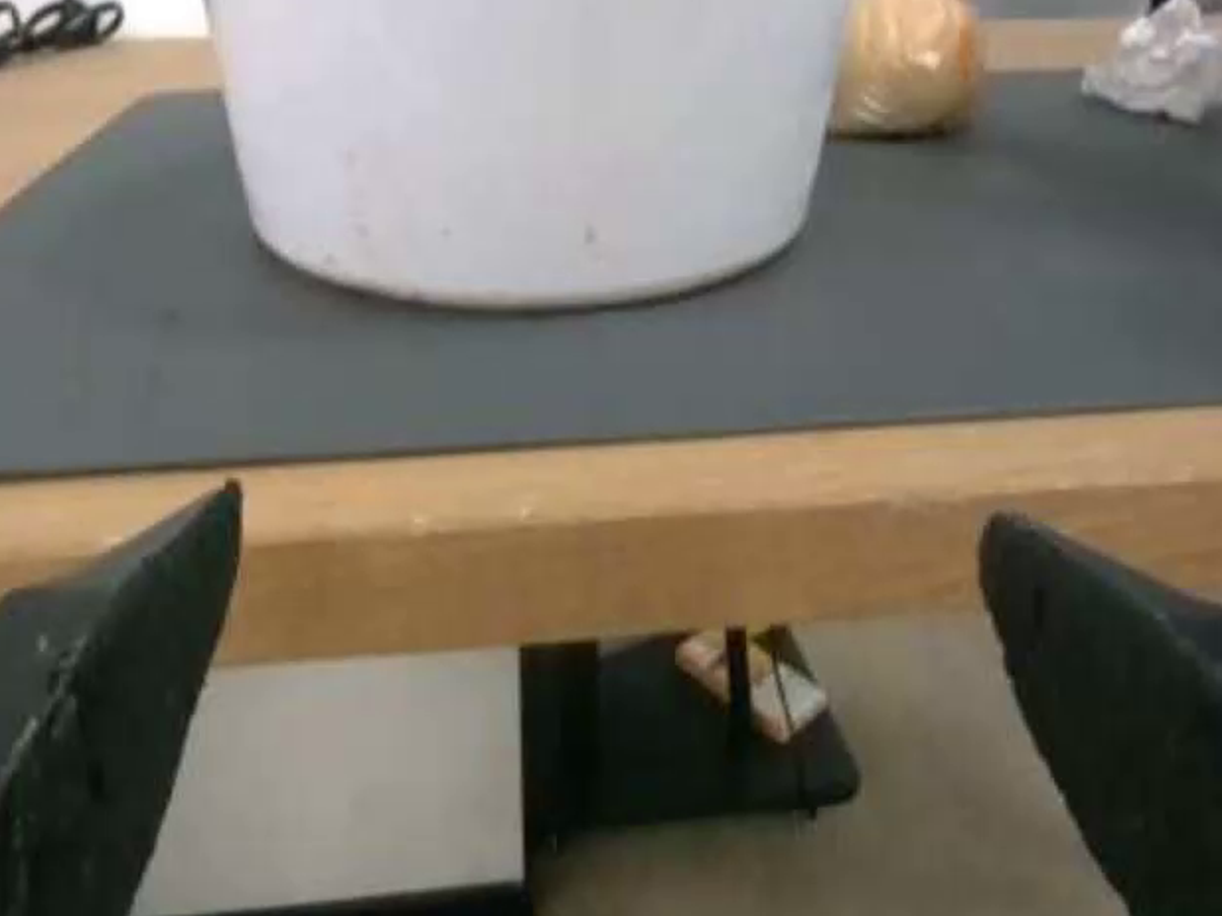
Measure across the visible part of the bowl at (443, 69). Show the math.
True size ~ 18.0 cm
Endpoints: (220, 69), (836, 69)
Apparent size = 836 - 220 = 616 px
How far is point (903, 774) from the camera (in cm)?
132.4
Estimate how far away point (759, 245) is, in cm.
29.5
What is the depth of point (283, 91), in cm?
25.7
